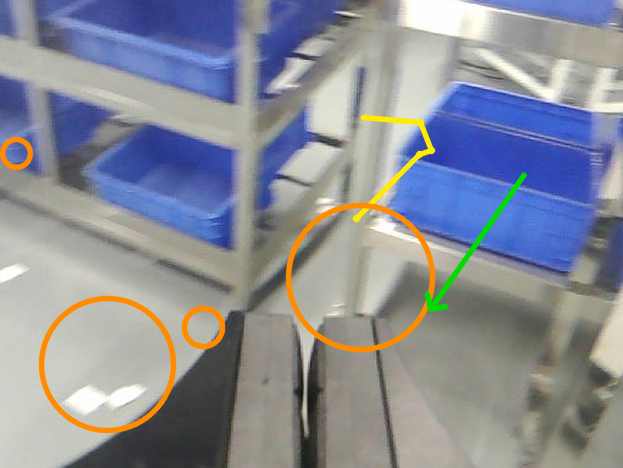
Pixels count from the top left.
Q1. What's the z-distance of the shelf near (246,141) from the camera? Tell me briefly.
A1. Close to 1.30 metres.

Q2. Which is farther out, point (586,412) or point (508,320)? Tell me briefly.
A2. Point (508,320) is the more distant one.

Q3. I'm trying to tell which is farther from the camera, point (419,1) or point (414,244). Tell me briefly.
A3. Point (414,244), I'd say.

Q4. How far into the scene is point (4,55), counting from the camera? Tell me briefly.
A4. Close to 1.57 metres.

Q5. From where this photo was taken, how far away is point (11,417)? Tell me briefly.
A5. Roughly 1.23 metres from the viewpoint.

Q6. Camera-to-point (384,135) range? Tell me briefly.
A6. Roughly 1.22 metres.

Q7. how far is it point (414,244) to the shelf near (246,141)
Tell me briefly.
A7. Close to 0.42 metres.

